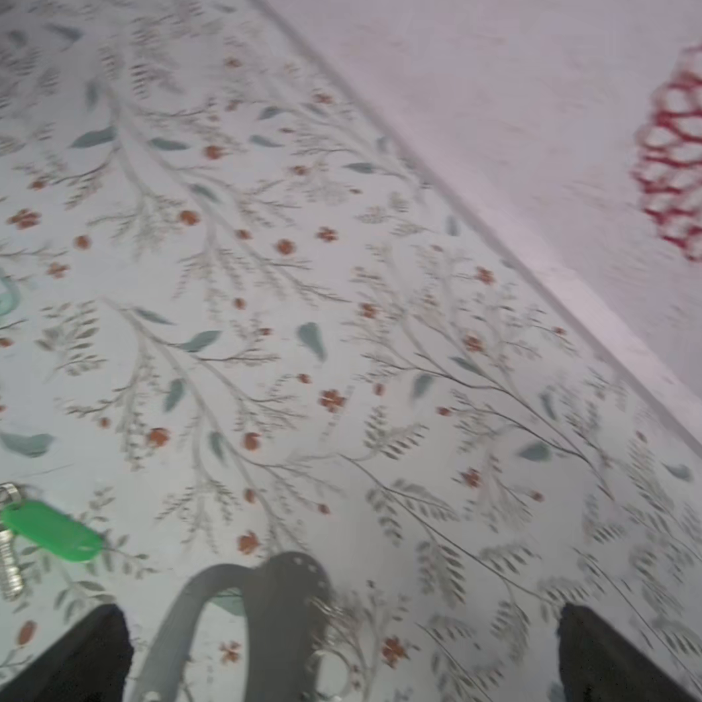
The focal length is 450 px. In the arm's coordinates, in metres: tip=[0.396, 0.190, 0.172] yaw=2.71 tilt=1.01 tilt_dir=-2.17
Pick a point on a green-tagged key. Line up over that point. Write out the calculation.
Green-tagged key: at (34, 520)
Where the gripper would land: (258, 645)
Error right in the image ≈ -0.117 m
Error up in the image ≈ 0.052 m
Image right, in the arm's axes = (cos(yaw), sin(yaw)) = (cos(2.71), sin(2.71)) = (-0.908, 0.418)
Image up, in the arm's axes = (-sin(yaw), cos(yaw)) = (-0.418, -0.908)
Move = error right × image right + error up × image up = -0.117 × (-0.908, 0.418) + 0.052 × (-0.418, -0.908) = (0.085, -0.096) m
New position = tip + move = (0.396, 0.190) + (0.085, -0.096) = (0.481, 0.094) m
Distance to move = √(0.085² + (-0.096)²) = 0.128 m
Lined up already (within 0.02 m)? 0.128 ≥ 0.02, so no
